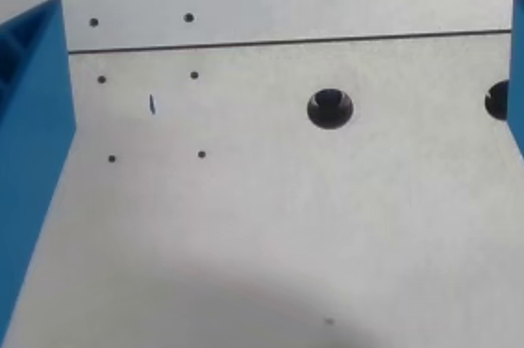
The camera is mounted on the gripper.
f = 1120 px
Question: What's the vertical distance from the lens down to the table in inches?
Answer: 15.1 inches

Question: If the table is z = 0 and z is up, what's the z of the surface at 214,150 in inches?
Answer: 0.0 inches

